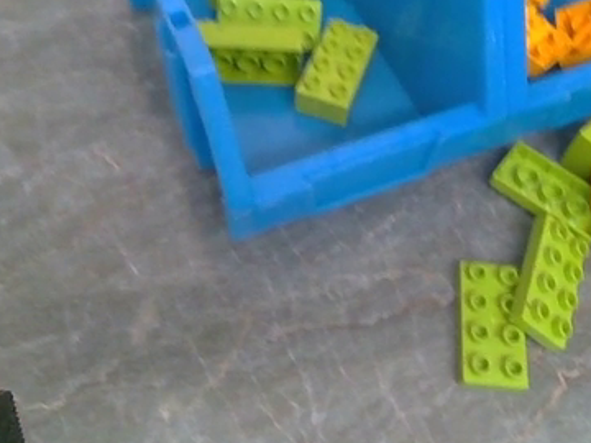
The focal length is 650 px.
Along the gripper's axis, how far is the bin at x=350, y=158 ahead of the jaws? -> 8.6 in
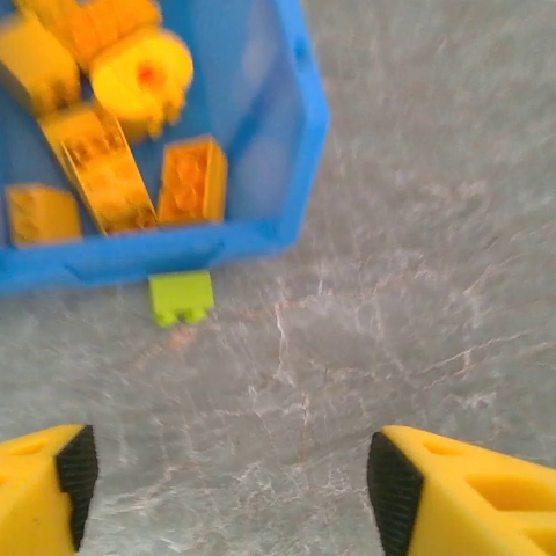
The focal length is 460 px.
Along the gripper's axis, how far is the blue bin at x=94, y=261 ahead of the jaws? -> 4.7 in
